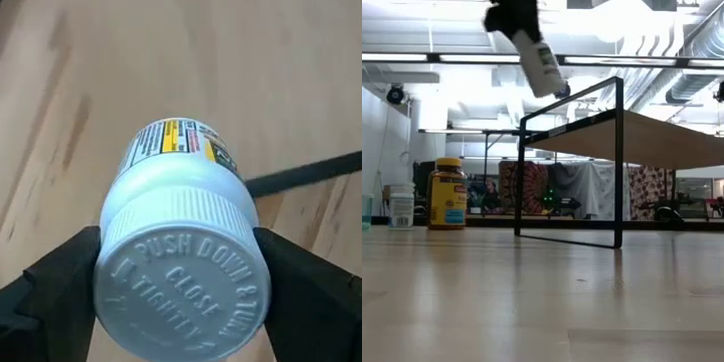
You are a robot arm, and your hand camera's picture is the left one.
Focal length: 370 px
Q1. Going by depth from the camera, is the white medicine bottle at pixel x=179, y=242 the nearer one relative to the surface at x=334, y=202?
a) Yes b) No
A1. a)

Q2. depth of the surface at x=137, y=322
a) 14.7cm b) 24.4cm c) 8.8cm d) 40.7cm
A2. c)

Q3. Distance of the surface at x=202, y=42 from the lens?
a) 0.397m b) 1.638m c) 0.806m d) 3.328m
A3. a)

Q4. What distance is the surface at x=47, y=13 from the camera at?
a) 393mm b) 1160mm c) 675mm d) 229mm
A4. a)

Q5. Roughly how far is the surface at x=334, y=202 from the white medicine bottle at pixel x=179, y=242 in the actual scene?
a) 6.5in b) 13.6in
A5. b)

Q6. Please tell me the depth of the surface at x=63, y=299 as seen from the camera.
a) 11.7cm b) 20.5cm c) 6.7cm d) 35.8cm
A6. c)

